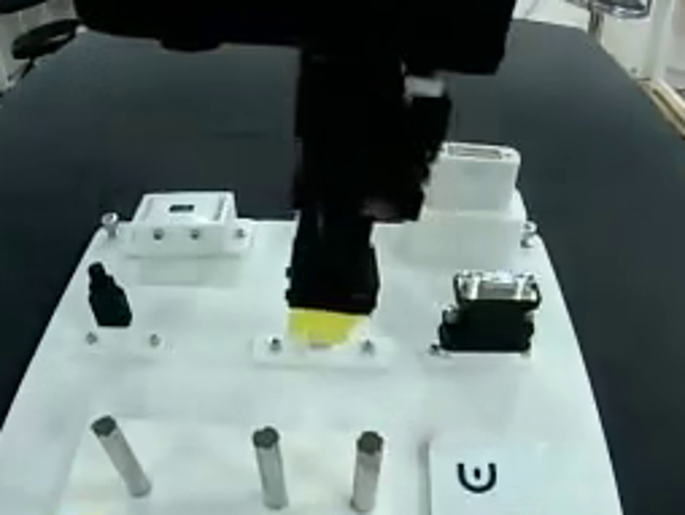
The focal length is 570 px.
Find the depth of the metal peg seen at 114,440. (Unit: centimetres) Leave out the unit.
16.7

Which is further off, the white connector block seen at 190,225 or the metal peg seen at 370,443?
white connector block

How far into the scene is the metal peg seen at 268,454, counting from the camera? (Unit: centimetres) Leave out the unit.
16.4

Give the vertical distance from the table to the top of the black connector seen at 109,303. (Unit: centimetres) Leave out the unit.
4.6

